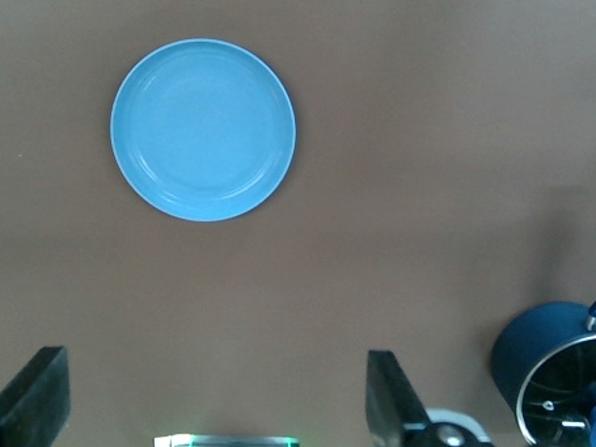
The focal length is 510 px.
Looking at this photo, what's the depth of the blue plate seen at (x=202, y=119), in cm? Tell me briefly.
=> The blue plate seen at (x=202, y=119) has a depth from the camera of 56.4 centimetres.
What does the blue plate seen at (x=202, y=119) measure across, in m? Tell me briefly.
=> Measured across, the blue plate seen at (x=202, y=119) comes to 0.202 metres.
